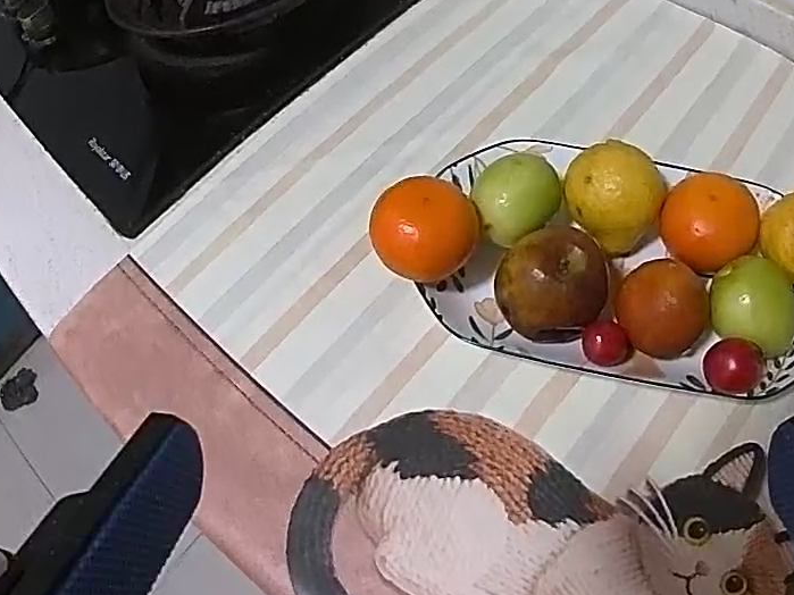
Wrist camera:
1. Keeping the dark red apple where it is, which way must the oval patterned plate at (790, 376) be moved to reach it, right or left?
Left.
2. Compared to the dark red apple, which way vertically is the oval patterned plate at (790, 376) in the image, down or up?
Down.
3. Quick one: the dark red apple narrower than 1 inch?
Nope.
